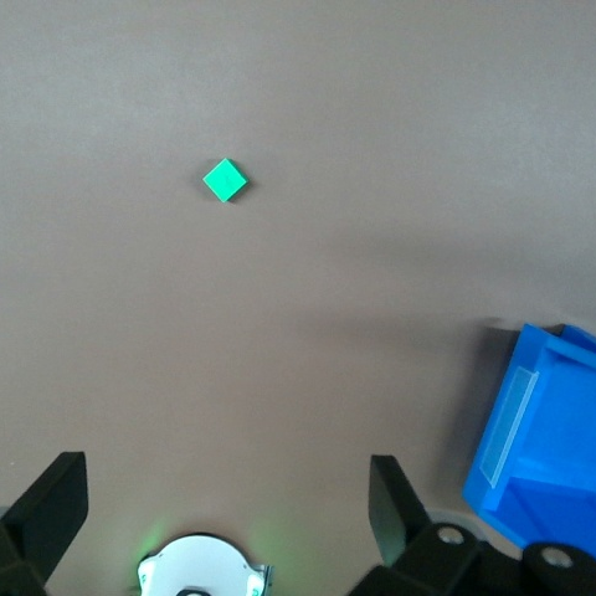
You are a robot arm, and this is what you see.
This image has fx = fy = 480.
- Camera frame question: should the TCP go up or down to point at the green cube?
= up
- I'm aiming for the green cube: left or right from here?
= left
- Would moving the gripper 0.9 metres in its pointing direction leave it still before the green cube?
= Nope.
